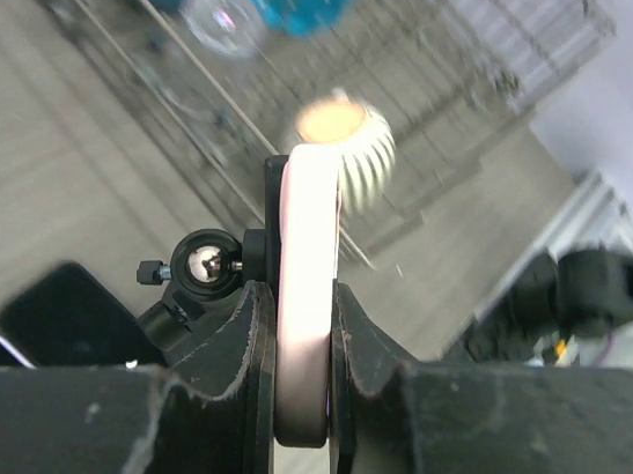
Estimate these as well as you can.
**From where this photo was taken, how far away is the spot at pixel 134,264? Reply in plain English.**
In this image, the depth of the spot at pixel 134,264 is roughly 40.2cm.

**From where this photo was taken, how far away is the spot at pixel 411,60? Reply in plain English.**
In this image, the depth of the spot at pixel 411,60 is roughly 62.9cm.

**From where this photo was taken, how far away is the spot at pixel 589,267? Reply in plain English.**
In this image, the depth of the spot at pixel 589,267 is roughly 43.7cm.

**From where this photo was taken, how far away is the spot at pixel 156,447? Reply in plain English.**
In this image, the depth of the spot at pixel 156,447 is roughly 3.3cm.

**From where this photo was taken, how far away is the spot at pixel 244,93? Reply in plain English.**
In this image, the depth of the spot at pixel 244,93 is roughly 50.0cm.

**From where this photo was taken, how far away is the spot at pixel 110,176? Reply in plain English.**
In this image, the depth of the spot at pixel 110,176 is roughly 41.9cm.

